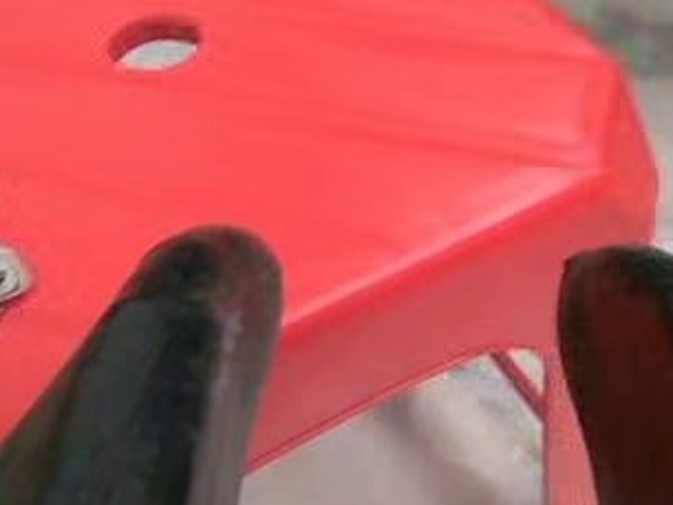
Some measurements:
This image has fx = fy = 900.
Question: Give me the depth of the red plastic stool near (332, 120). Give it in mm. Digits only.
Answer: 288

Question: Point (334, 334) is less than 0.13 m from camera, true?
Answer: no

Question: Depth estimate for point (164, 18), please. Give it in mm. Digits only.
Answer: 328

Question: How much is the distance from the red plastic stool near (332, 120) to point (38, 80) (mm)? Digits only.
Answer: 106

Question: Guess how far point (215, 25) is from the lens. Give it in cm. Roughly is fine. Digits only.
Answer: 32

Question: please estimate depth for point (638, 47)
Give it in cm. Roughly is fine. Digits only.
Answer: 95

